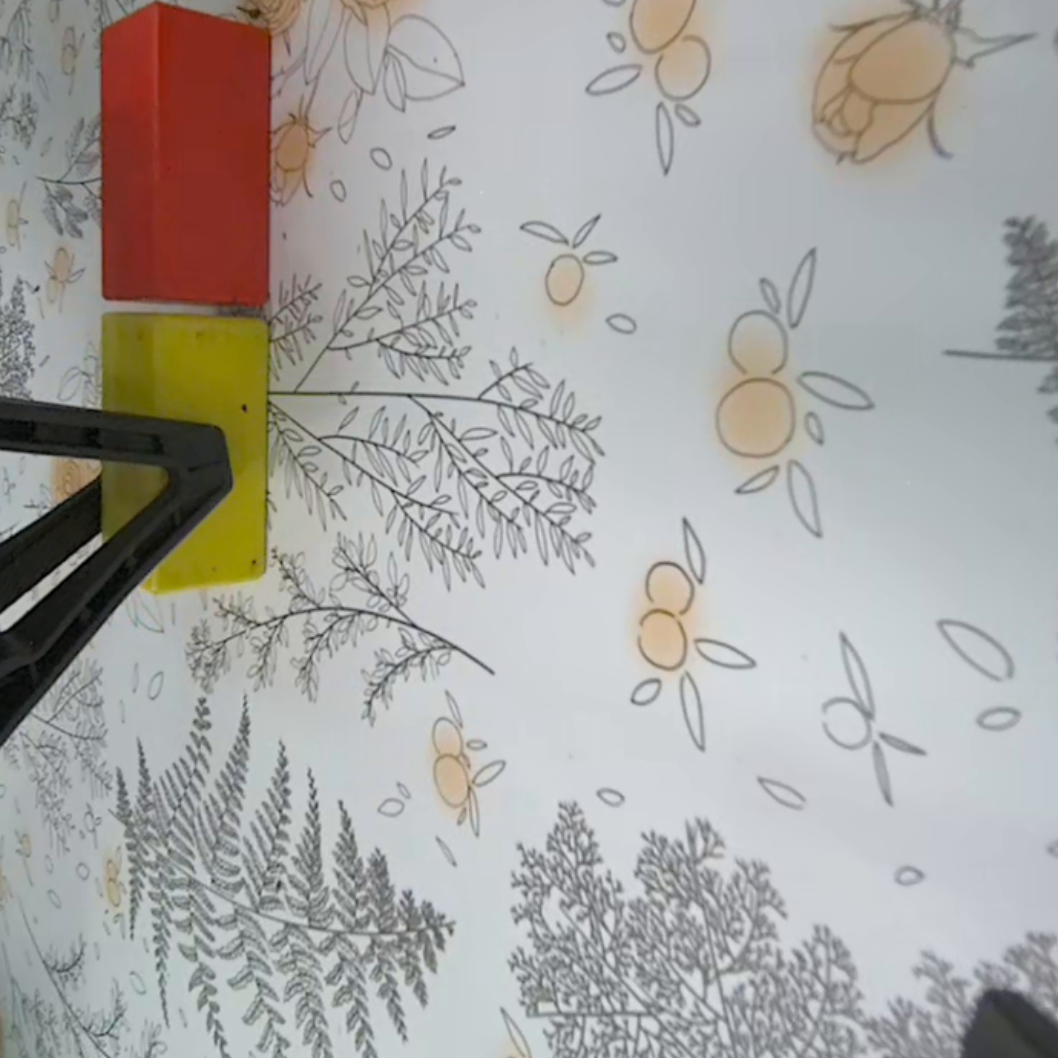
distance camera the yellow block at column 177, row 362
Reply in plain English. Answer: Roughly 23.2 centimetres from the viewpoint.
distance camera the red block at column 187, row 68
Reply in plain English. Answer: Roughly 22.8 centimetres from the viewpoint.
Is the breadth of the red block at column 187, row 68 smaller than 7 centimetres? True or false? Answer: True
